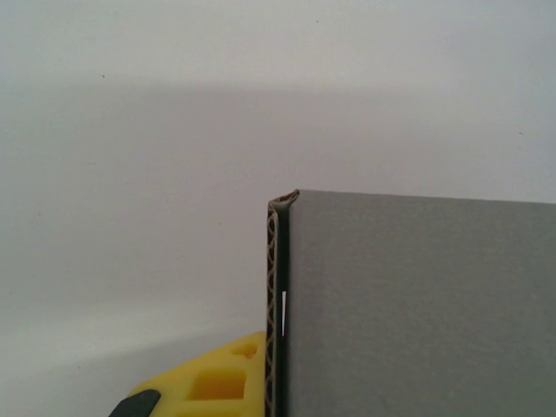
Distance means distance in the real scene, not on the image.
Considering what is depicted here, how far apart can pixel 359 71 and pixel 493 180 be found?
16.0 centimetres

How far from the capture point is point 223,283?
220 millimetres

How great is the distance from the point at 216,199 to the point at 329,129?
0.372 feet

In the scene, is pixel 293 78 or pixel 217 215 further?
pixel 293 78

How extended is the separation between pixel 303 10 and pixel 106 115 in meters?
0.21

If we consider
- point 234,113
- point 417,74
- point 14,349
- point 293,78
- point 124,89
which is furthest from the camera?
point 417,74

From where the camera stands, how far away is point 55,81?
9.19 inches

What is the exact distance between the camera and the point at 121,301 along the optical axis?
0.20 m

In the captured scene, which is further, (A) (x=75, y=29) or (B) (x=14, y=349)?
(A) (x=75, y=29)

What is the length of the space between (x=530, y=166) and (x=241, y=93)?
299 mm

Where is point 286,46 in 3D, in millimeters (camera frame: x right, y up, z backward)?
(7, 138, -315)

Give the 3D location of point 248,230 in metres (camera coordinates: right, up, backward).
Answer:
(-0.019, -0.015, -0.238)

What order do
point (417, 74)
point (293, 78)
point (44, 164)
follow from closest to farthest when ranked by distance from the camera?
point (44, 164) → point (293, 78) → point (417, 74)

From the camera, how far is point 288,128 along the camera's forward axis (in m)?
0.28

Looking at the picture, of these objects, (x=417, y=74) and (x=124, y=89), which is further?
(x=417, y=74)

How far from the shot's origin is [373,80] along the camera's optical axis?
0.34 metres

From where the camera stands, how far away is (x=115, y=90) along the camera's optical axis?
9.65 inches

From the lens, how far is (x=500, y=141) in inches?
14.36

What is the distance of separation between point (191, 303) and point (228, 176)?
0.283 ft

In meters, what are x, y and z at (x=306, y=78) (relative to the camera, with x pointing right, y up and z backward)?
(0.024, 0.109, -0.308)

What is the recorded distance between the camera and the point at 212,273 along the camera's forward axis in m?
0.22

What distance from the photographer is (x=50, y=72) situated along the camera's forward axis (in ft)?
0.77

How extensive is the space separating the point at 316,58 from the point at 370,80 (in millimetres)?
54
